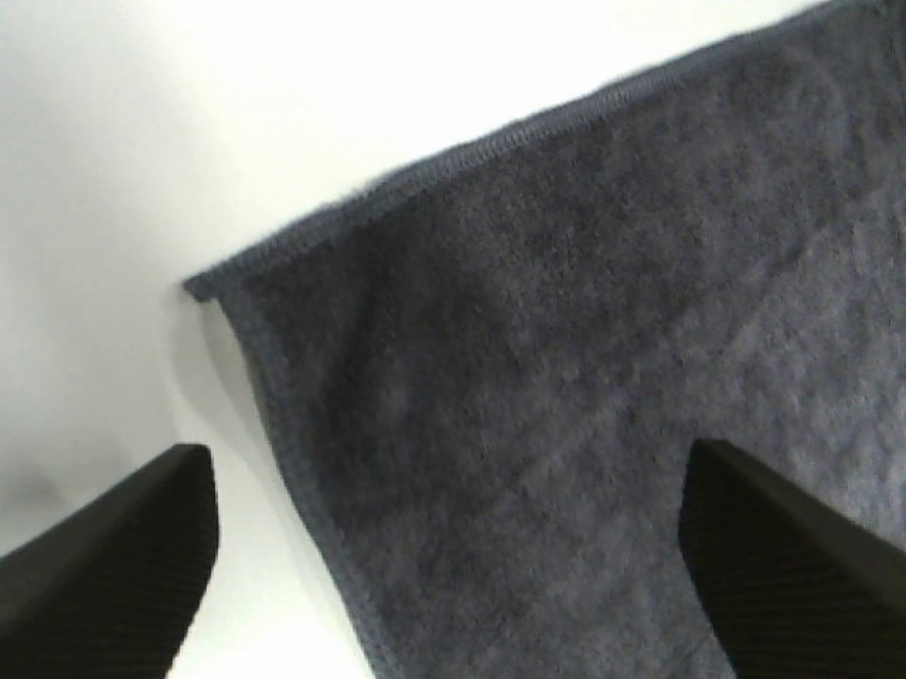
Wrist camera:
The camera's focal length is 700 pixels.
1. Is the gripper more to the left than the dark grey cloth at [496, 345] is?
Yes
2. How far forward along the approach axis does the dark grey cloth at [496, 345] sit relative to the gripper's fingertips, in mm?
About 56 millimeters, forward only.
